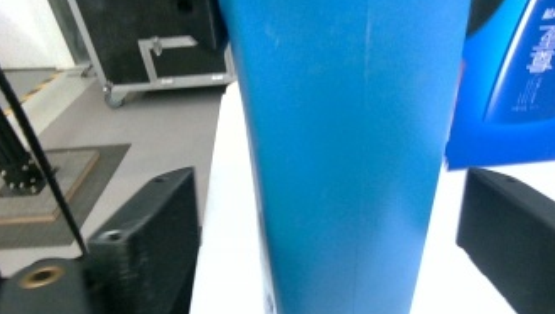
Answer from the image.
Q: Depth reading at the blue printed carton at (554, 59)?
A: 10.2in.
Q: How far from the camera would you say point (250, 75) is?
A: 2.5in.
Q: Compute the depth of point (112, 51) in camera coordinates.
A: 78.4in.
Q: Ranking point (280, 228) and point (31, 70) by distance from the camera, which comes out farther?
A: Point (31, 70).
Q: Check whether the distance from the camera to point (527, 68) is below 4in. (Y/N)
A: N.
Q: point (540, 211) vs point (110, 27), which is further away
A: Point (110, 27).
